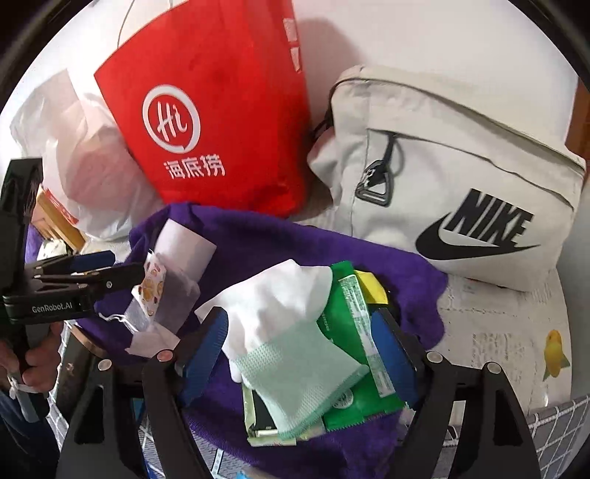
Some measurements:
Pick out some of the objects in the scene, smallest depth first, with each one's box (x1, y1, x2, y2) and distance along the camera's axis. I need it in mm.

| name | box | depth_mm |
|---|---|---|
| white and green cloth | [195, 260, 369, 438] | 129 |
| green plastic package | [317, 261, 404, 431] | 158 |
| white tissue roll | [154, 219, 216, 283] | 214 |
| purple cloth | [79, 204, 447, 479] | 253 |

